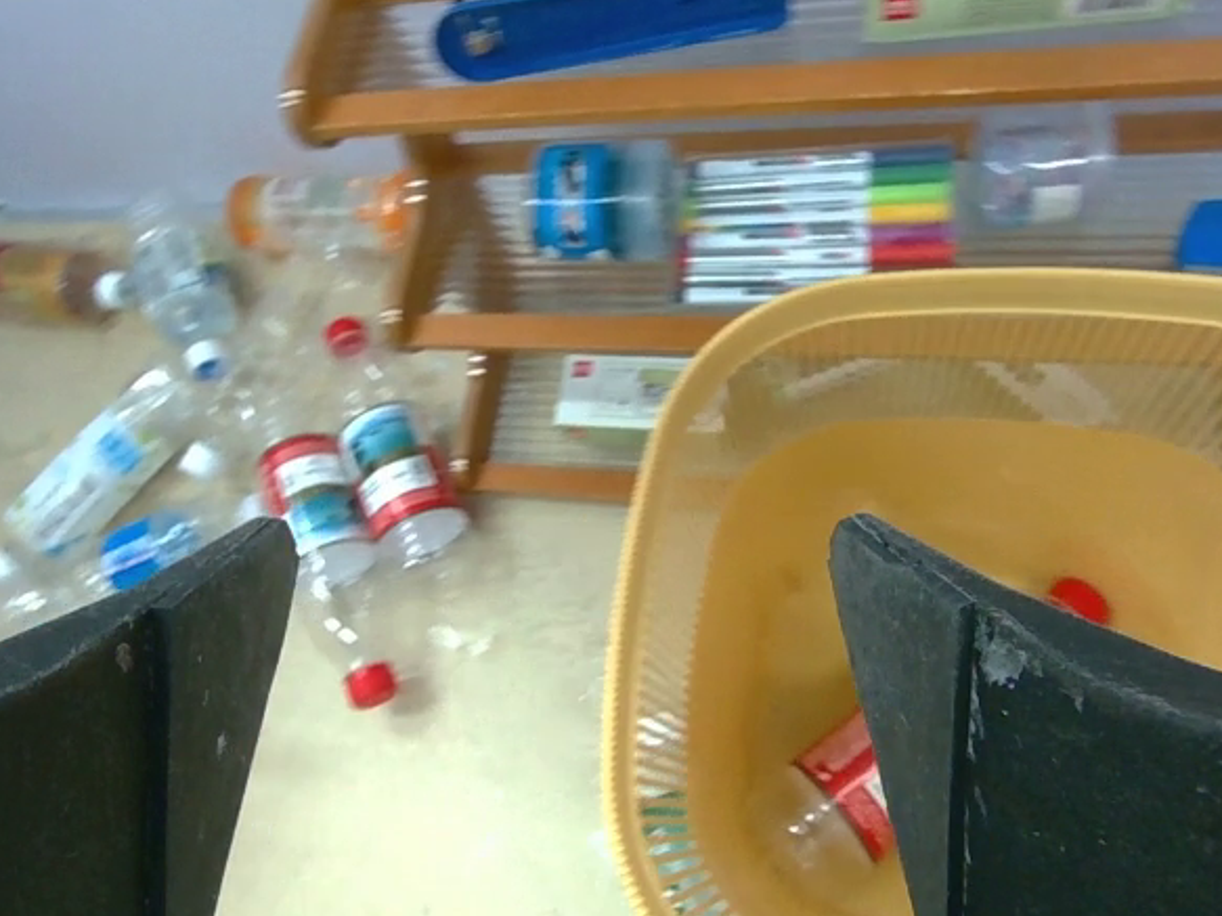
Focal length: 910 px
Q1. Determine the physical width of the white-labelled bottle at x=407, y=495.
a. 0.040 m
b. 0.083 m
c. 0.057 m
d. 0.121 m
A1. c

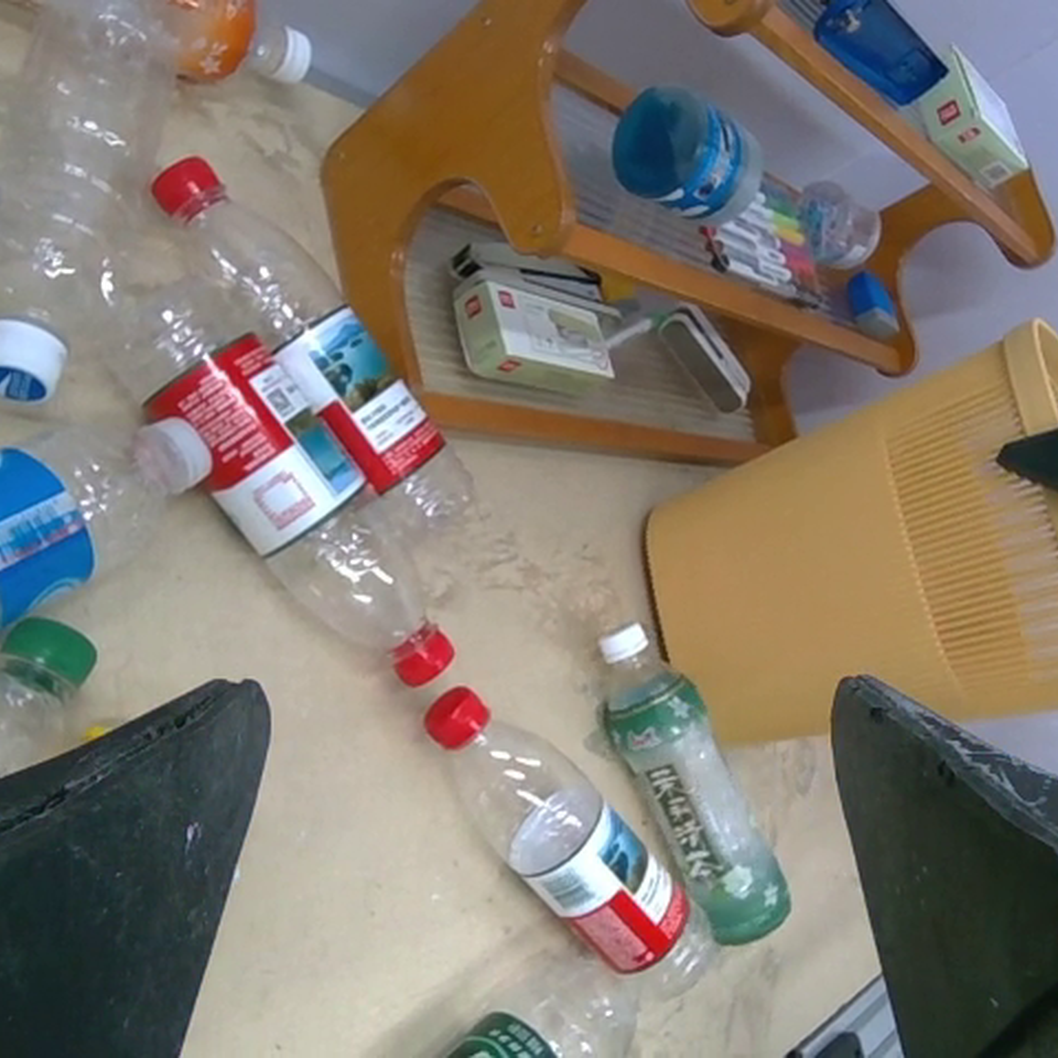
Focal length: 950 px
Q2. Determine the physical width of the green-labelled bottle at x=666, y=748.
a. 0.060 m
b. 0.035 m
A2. a

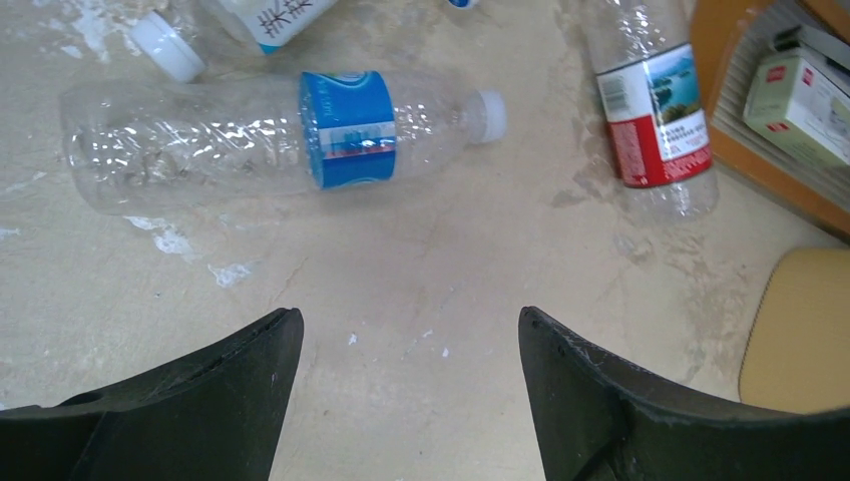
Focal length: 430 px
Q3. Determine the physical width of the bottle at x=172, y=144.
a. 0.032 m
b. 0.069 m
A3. b

